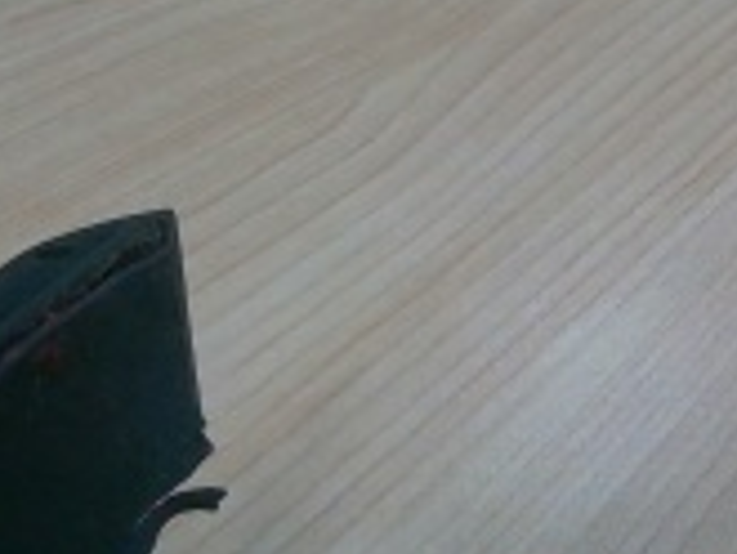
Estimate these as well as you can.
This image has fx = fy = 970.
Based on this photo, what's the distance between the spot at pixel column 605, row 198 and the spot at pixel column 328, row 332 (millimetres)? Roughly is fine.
56
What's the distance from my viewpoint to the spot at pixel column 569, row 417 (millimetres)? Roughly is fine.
145
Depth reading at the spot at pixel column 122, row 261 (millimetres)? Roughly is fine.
85
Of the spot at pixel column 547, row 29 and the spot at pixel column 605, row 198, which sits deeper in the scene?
spot at pixel column 547, row 29
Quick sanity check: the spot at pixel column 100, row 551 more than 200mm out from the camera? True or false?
false
